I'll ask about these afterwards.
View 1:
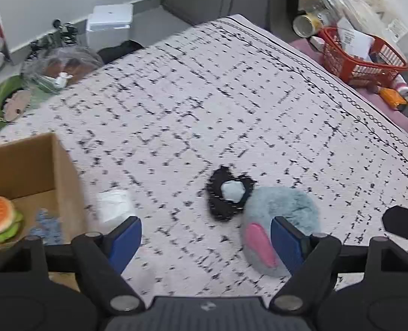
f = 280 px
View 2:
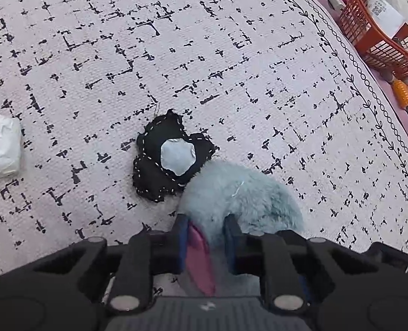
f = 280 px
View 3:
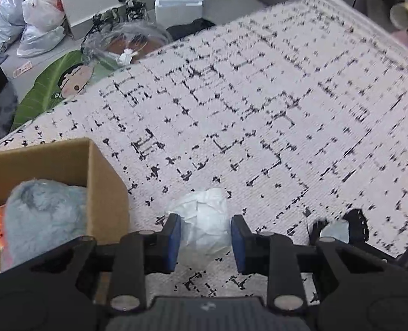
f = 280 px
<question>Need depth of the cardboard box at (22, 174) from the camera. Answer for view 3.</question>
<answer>183 mm.</answer>
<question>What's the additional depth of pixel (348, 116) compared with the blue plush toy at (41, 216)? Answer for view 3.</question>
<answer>128 mm.</answer>
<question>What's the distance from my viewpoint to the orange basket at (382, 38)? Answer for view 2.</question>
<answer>325 mm.</answer>
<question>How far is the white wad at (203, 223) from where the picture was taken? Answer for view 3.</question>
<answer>138 mm.</answer>
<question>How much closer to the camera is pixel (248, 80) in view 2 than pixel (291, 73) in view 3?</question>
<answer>50 mm.</answer>
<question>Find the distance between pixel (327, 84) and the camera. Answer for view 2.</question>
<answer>295 mm.</answer>
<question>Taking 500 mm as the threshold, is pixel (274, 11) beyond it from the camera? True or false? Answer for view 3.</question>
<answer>False.</answer>
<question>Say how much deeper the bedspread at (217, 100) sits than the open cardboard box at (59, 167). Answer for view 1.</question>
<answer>186 mm.</answer>
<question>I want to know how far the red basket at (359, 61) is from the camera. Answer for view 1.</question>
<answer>443 mm.</answer>
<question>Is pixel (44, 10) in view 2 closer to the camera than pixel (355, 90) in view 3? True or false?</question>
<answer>True.</answer>
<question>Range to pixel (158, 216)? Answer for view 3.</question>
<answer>236 mm.</answer>
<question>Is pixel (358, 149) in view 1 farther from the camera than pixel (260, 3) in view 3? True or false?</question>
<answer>False.</answer>
